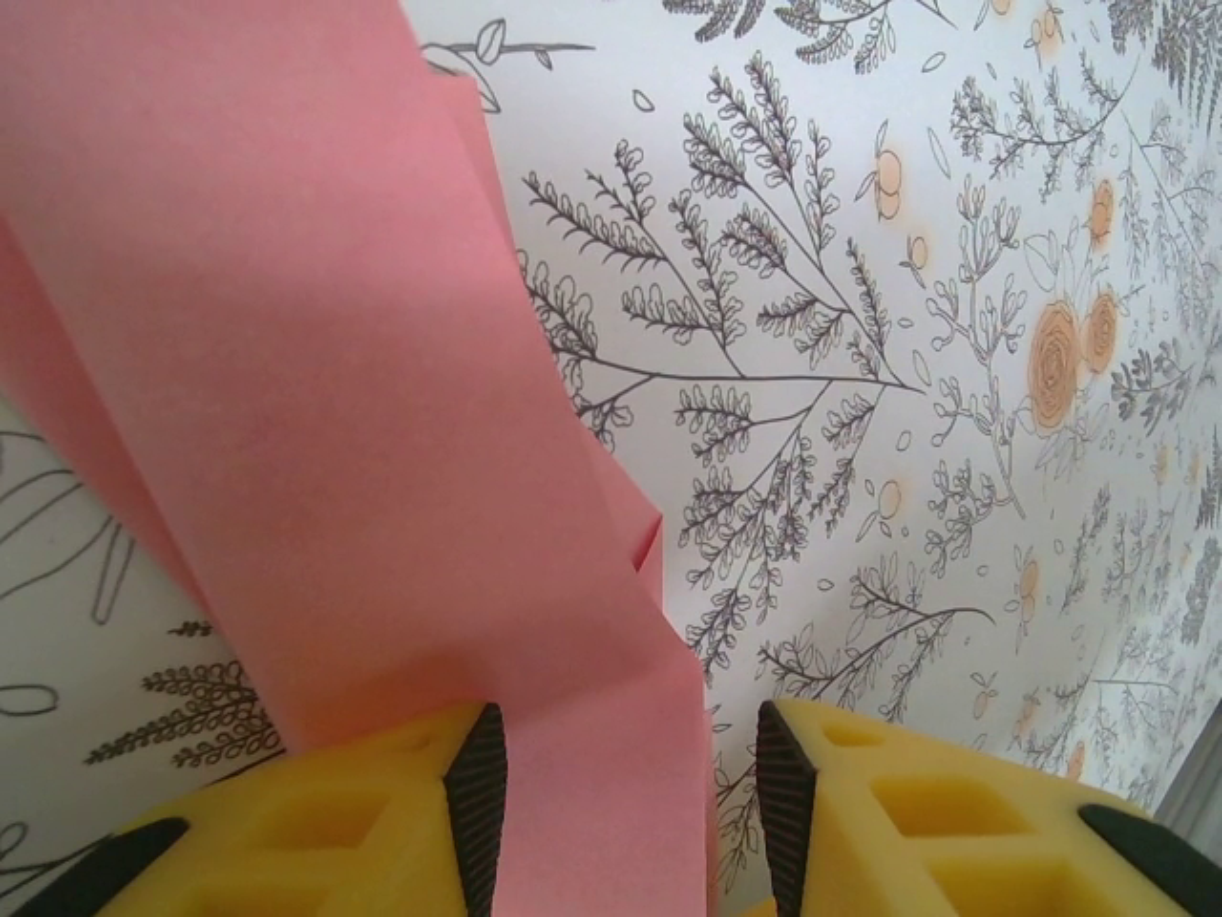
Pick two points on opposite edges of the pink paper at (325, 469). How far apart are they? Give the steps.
True size ≈ 4.9 cm
Opposite edges: (147, 547), (557, 369)
Size in the image = sqrt((557 - 147)^2 + (547 - 369)^2) = 447 px
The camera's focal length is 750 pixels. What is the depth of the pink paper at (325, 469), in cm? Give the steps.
Distance from the camera = focal length * true size / size in the image = 750 * 4.9 / 447 = 8.2 cm
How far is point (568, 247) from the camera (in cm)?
10.3
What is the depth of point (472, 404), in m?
0.089
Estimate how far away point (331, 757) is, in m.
0.074
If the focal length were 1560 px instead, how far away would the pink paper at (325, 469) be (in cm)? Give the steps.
Distance from the camera = focal length * true size / size in the image = 1560 * 4.9 / 447 = 17.1 cm
